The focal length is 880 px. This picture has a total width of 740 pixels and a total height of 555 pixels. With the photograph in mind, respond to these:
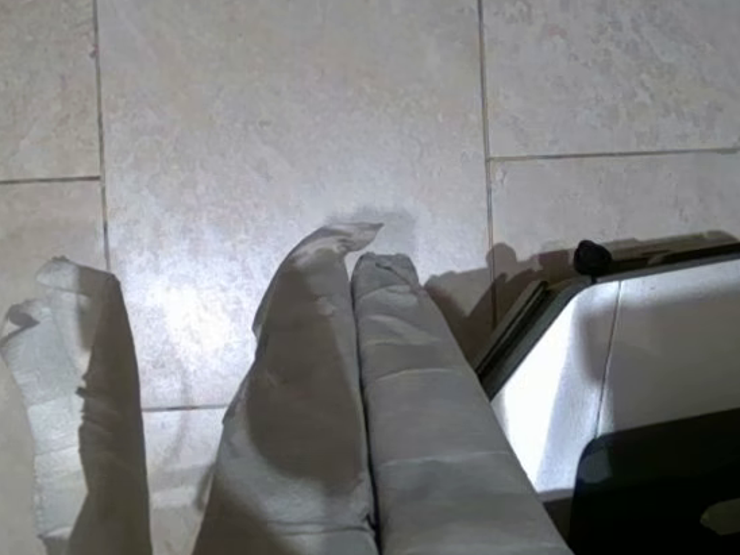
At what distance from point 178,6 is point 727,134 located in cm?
49.7

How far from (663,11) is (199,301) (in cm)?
48.4

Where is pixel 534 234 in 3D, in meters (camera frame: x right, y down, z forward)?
(0.137, -0.038, 0.806)

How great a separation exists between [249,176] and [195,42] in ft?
0.413

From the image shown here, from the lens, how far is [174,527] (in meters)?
0.766

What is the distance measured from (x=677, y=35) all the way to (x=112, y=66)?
0.499m

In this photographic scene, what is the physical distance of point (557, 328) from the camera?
1.780 feet

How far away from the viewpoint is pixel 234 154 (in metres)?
0.771

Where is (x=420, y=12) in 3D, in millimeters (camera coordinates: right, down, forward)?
(38, -231, 798)

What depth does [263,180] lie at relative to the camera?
30.46 inches

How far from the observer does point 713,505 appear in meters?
0.555

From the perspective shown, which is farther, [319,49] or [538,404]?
[319,49]

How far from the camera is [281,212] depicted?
30.50 inches

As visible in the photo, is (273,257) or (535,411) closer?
(535,411)

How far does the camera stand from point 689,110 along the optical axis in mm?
829

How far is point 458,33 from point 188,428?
0.421 meters

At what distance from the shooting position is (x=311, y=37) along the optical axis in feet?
2.574

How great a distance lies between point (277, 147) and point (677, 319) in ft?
1.230

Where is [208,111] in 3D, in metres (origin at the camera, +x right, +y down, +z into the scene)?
(-0.146, -0.145, 0.770)

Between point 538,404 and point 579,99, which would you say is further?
point 579,99

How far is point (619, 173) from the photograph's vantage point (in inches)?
32.18
